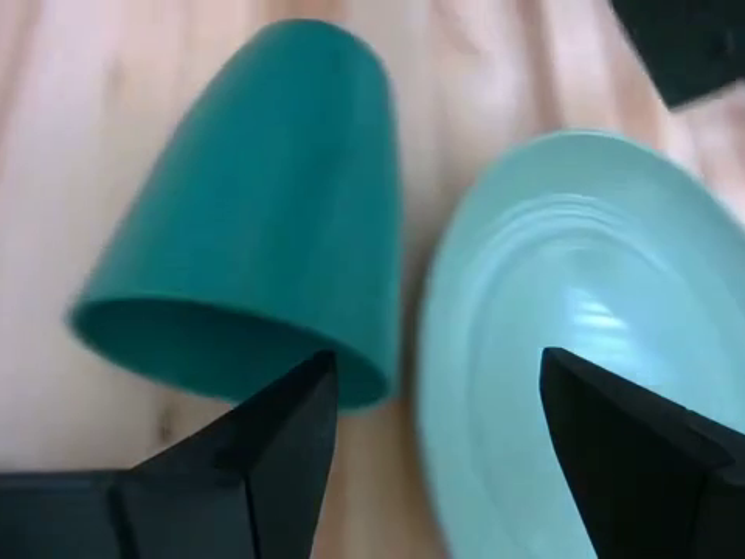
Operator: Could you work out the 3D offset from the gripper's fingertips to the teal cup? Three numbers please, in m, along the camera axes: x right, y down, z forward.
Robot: (-0.039, -0.020, -0.011)
